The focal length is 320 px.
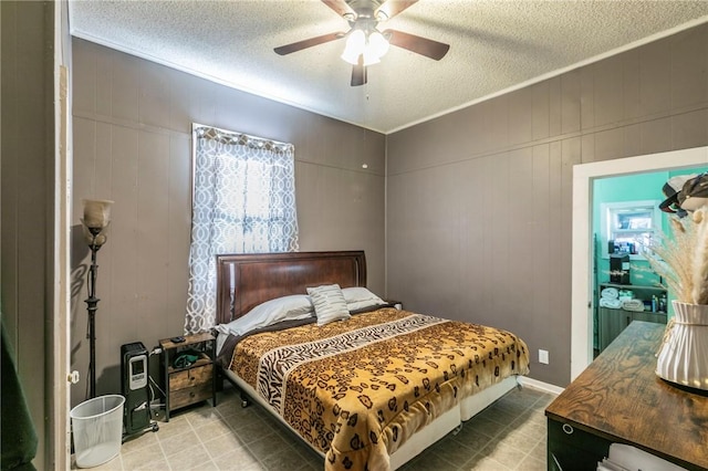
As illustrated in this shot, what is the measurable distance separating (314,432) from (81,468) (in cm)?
160

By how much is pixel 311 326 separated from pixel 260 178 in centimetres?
164

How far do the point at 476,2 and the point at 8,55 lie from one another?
2.41 metres

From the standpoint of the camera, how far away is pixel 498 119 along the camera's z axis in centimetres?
349

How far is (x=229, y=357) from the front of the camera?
267 cm

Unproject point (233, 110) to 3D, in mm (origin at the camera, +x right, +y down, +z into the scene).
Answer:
(-1235, -1292, 3301)

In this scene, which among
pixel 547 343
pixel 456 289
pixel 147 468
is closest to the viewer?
pixel 147 468

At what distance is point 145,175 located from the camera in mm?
2791

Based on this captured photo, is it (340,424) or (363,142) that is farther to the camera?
(363,142)

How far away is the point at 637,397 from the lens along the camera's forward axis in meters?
1.20

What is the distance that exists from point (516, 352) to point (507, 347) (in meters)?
0.16

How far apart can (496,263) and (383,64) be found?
2.34 metres

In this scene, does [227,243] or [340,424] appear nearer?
[340,424]

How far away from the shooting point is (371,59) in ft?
6.98

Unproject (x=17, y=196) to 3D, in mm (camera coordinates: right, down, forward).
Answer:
(-940, -110, 895)

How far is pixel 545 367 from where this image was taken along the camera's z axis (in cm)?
315

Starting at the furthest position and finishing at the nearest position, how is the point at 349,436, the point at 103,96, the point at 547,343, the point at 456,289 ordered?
the point at 456,289
the point at 547,343
the point at 103,96
the point at 349,436

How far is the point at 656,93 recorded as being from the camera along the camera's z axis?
8.41 feet

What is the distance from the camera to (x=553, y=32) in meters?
2.48

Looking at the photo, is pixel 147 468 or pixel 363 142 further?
pixel 363 142

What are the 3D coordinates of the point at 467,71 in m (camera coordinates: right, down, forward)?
(1.07, -1.56, 3.04)

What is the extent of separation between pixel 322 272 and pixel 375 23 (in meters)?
2.65

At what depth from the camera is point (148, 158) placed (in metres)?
2.81
